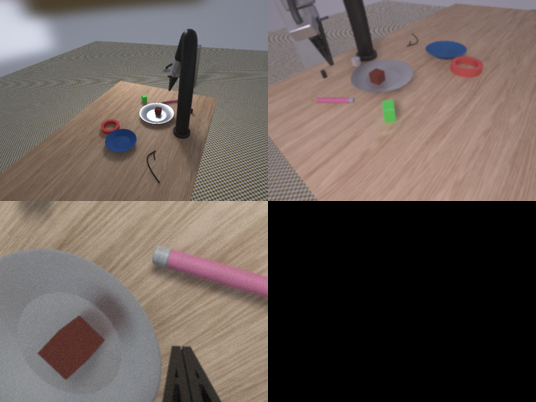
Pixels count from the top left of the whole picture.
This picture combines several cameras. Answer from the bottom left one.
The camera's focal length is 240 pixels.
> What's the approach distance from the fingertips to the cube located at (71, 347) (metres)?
0.081m
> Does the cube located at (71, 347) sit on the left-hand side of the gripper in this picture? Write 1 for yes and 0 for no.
1
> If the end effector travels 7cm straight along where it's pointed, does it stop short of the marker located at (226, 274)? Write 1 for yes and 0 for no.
1
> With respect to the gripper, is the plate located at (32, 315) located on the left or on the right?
left
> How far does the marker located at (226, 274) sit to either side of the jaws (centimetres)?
right: 4.5cm
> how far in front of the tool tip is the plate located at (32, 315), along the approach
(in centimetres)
13.0cm
